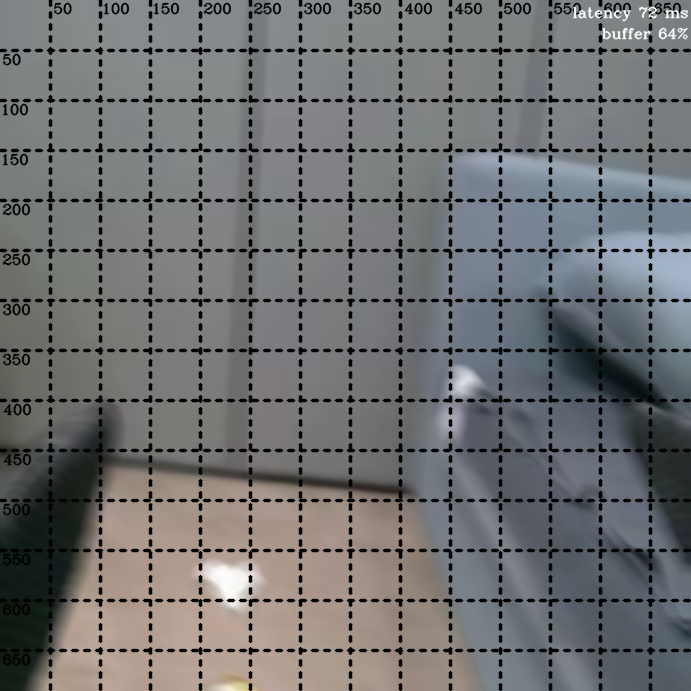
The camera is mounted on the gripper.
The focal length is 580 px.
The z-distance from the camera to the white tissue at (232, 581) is 100.2 cm.
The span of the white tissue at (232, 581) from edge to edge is 8.7 cm.
